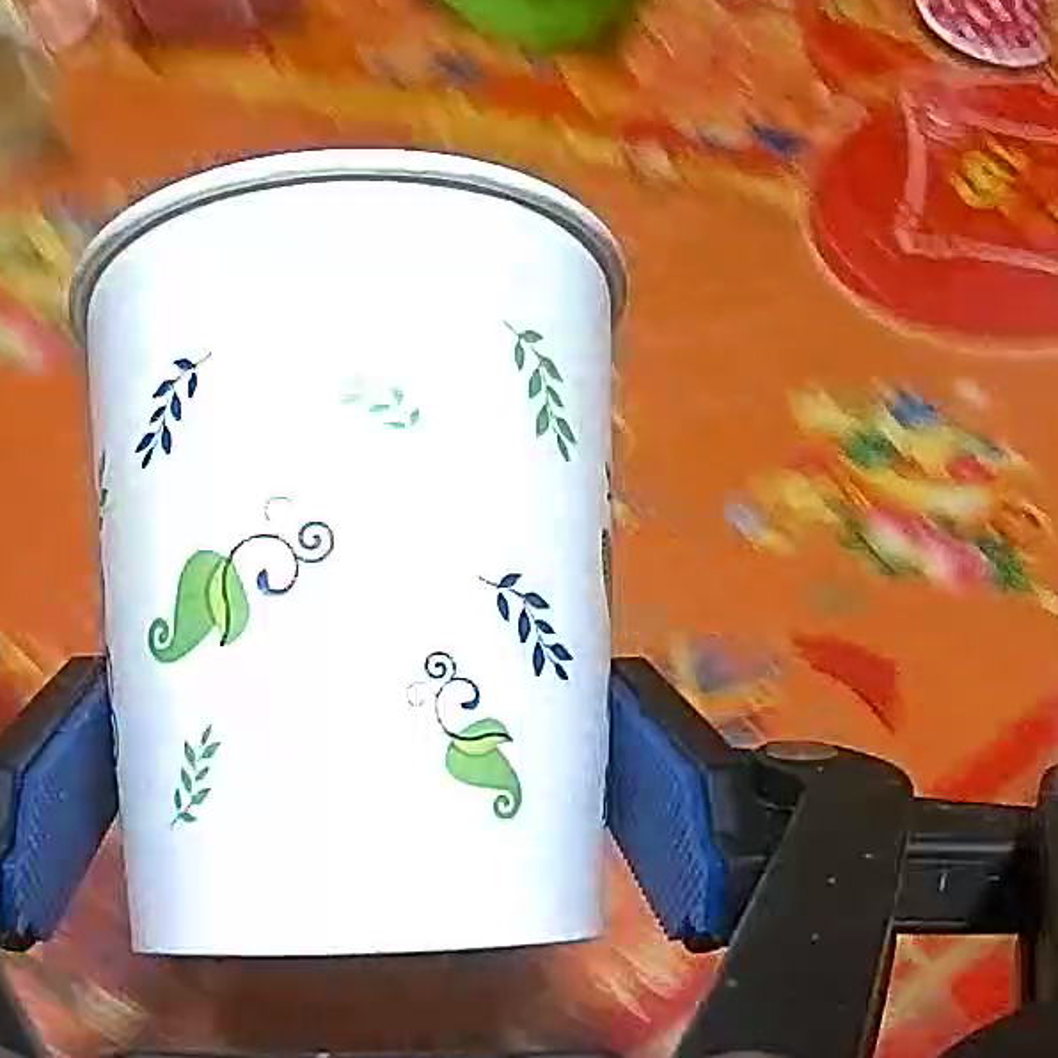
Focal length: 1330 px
Input: If the gripper fingers can only open to 110 millimeters, is the white paper cup too wide to fit between them?
Output: no
Input: To be centred horizontally in the shot, must the white paper cup move to the right or to the left?
Output: right
